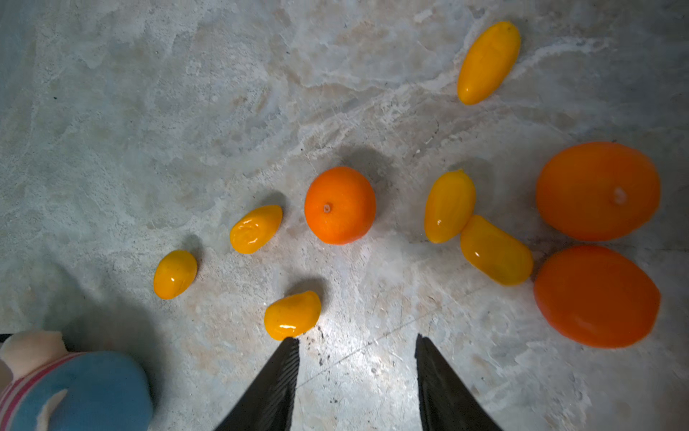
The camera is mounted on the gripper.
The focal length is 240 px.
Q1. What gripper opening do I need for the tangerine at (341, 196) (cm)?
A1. 4

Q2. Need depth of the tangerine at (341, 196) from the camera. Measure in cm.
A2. 13

